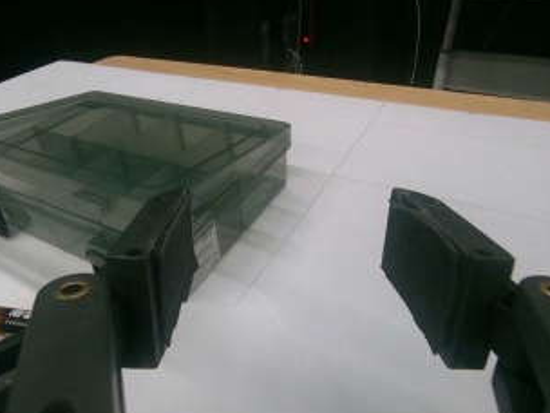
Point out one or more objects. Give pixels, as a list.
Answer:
- box (111, 145)

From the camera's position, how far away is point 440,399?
0.534 ft

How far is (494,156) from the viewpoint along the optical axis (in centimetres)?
31.5

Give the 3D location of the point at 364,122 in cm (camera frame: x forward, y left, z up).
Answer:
(37.4, -8.4, 7.9)

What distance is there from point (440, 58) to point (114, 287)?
5.508ft

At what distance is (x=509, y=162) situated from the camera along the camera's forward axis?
30.8 cm

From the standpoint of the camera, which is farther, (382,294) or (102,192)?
(382,294)

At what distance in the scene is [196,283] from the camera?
0.697 feet

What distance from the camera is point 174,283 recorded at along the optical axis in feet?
0.27

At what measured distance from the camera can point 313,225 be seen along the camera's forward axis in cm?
25.6

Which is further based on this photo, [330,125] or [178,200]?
[330,125]

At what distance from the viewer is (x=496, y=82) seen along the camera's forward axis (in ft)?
4.71

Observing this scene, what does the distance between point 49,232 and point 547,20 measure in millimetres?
1666

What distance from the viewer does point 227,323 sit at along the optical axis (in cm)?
19.6

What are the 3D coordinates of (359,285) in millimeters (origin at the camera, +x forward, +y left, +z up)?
(214, -45, -42)

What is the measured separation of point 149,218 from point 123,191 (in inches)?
4.06

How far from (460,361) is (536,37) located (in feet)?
5.54
